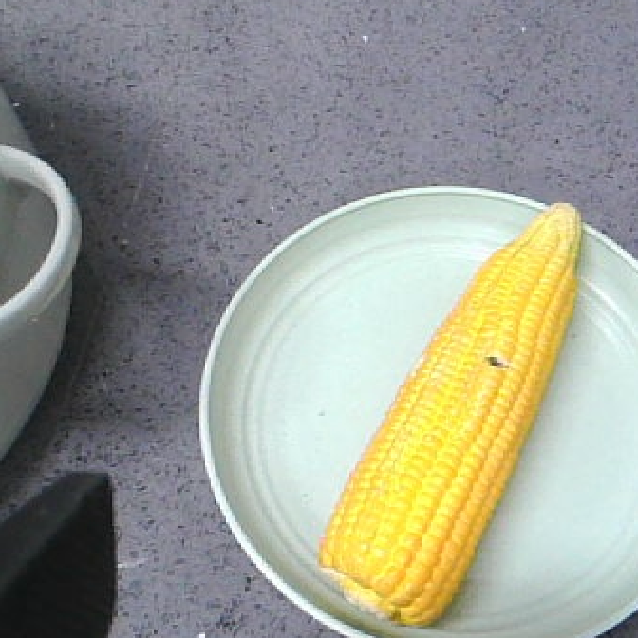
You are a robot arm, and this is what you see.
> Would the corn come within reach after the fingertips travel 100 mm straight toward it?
no
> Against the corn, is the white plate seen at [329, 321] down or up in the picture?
up
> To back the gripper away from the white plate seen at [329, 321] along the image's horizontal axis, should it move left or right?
right
